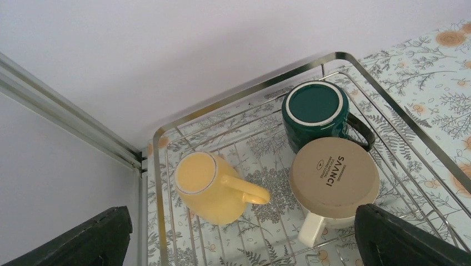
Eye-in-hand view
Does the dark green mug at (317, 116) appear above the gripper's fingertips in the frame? Yes.
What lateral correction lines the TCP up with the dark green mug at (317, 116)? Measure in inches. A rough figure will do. Probably 4 in right.
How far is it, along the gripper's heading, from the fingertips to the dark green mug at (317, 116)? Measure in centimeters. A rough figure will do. Roughly 20 cm ahead of the tips.
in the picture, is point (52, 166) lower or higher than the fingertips In the picture, point (52, 166) appears higher than the fingertips.
